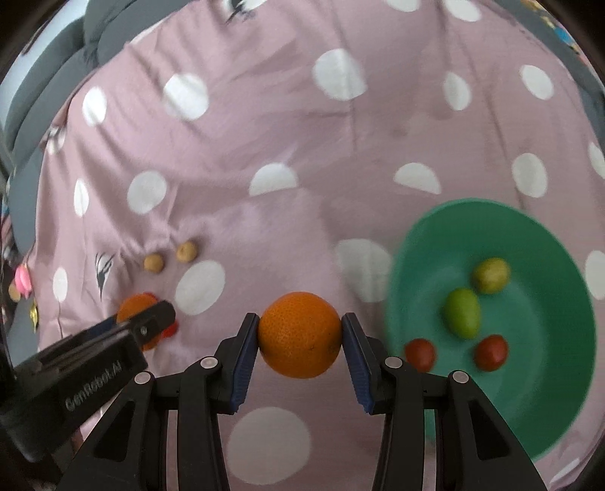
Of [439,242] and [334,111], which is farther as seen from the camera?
[334,111]

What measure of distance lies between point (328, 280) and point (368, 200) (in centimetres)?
12.4

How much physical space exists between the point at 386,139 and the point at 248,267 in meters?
0.256

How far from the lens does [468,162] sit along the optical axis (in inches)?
10.32

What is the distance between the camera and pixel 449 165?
0.275 metres

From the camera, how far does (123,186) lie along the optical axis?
275 millimetres

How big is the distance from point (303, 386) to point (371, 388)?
118 millimetres

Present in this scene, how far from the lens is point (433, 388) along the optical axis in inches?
2.54

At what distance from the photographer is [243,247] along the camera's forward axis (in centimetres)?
27.0

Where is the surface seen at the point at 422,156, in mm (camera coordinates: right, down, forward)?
(179, -151, 287)

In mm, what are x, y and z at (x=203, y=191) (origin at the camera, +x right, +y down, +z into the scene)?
(-142, -98, 309)

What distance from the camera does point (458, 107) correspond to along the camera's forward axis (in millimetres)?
246

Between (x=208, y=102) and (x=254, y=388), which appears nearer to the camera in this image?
(x=254, y=388)

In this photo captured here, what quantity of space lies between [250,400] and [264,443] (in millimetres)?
41

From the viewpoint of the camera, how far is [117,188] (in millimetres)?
270

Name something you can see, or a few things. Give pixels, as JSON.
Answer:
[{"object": "green bowl", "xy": [548, 378]}]

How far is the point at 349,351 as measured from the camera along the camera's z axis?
0.314 feet

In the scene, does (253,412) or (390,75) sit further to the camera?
(390,75)
